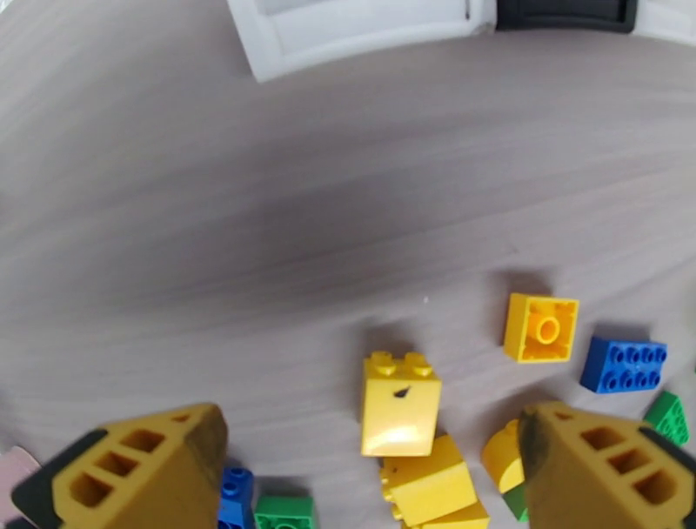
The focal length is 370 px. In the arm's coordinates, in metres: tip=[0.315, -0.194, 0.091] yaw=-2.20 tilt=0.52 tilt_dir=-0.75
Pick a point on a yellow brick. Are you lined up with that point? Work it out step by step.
Yellow brick: at (402, 390)
Going straight down, the gripper lands at: (359, 366)
Error right in the image ≈ 0.018 m
Error up in the image ≈ -0.007 m
Image right, in the arm's axes = (cos(yaw), sin(yaw)) = (cos(-2.20), sin(-2.20)) = (-0.589, -0.808)
Image up, in the arm's axes = (-sin(yaw), cos(yaw)) = (0.808, -0.589)
Move = error right × image right + error up × image up = 0.018 × (-0.589, -0.808) + (-0.007) × (0.808, -0.589) = (-0.016, -0.010) m
New position = tip + move = (0.315, -0.194) + (-0.016, -0.010) = (0.299, -0.204) m
Distance to move = √((-0.016)² + (-0.010)²) = 0.019 m
Lined up (within 0.02 m)? 0.019 < 0.02, so yes
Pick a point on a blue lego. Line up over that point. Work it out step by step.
Blue lego: at (619, 366)
Going straight down, the gripper lands at: (359, 366)
Error right in the image ≈ 0.151 m
Error up in the image ≈ -0.016 m
Image right, in the arm's axes = (cos(yaw), sin(yaw)) = (cos(-2.20), sin(-2.20)) = (-0.589, -0.808)
Image up, in the arm's axes = (-sin(yaw), cos(yaw)) = (0.808, -0.589)
Move = error right × image right + error up × image up = 0.151 × (-0.589, -0.808) + (-0.016) × (0.808, -0.589) = (-0.102, -0.113) m
New position = tip + move = (0.315, -0.194) + (-0.102, -0.113) = (0.213, -0.307) m
Distance to move = √((-0.102)² + (-0.113)²) = 0.152 m
Lined up before moving (within 0.02 m)? 0.152 ≥ 0.02, so no
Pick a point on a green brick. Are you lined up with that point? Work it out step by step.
Green brick: at (277, 511)
Going straight down, the gripper lands at: (359, 366)
Error right in the image ≈ -0.045 m
Error up in the image ≈ -0.089 m
Image right, in the arm's axes = (cos(yaw), sin(yaw)) = (cos(-2.20), sin(-2.20)) = (-0.589, -0.808)
Image up, in the arm's axes = (-sin(yaw), cos(yaw)) = (0.808, -0.589)
Move = error right × image right + error up × image up = -0.045 × (-0.589, -0.808) + (-0.089) × (0.808, -0.589) = (-0.045, 0.089) m
New position = tip + move = (0.315, -0.194) + (-0.045, 0.089) = (0.270, -0.105) m
Distance to move = √((-0.045)² + 0.089²) = 0.100 m
Lined up (within 0.02 m)? 0.100 ≥ 0.02, so no
